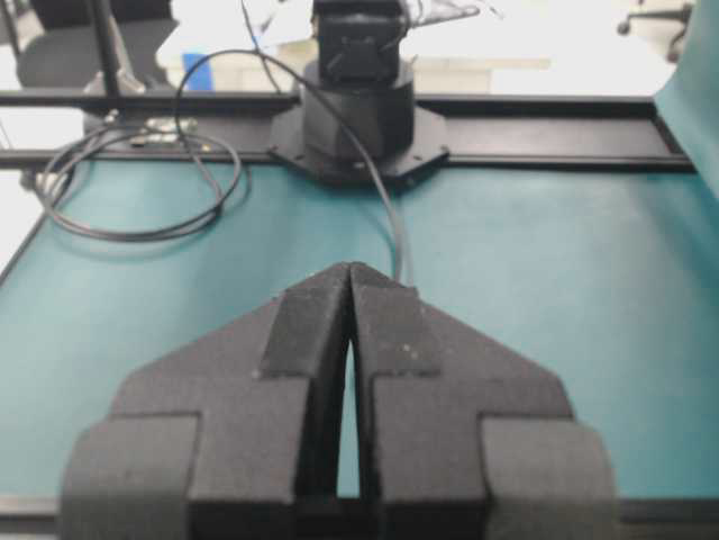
Q1. Checking: how far is the spot at pixel (39, 447) from my camera right now? No need to be exact.
A1. Approximately 0.44 m

Q2. dist the spot at pixel (185, 231) to the spot at pixel (193, 262)? No need to be exact.
A2. Approximately 0.05 m

Q3. Report the point-to-point distance between the spot at pixel (702, 253) and the spot at pixel (84, 36). No need to be exact.
A3. Approximately 1.62 m

